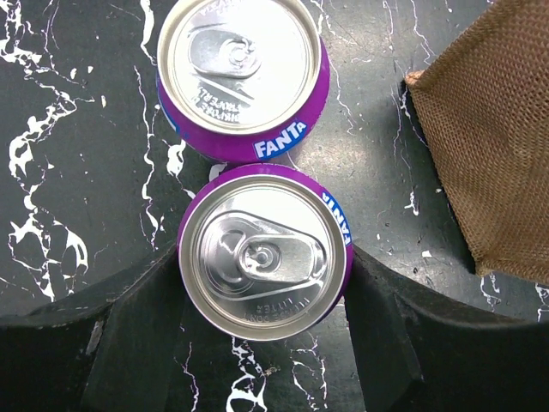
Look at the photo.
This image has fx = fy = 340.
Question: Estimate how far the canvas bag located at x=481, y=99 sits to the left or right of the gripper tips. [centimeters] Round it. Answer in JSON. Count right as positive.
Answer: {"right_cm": 11}

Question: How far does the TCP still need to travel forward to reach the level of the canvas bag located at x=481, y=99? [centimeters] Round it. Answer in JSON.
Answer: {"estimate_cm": 7}

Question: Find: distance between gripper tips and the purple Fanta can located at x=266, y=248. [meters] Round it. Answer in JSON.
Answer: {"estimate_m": 0.04}

